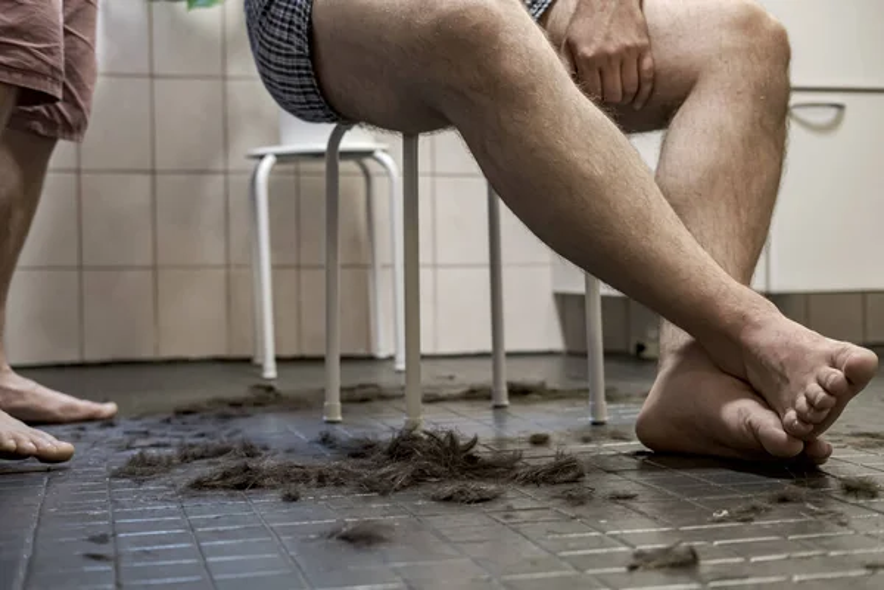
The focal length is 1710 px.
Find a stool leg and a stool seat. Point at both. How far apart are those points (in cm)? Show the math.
Stool leg: pixel (332, 276), depth ≈ 251.1 cm
Stool seat: pixel (317, 151), depth ≈ 326.1 cm
Gap in the image plane ≈ 25.8 cm
Depth gap = 326.1 - 251.1 = 75.0 cm
Total distance = √(gap in the image plane² + depth gap²) = √(25.8² + 75.0²) = 79.3 cm
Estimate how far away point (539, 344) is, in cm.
386.1
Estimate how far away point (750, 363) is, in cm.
197.3
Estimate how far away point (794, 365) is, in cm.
192.2
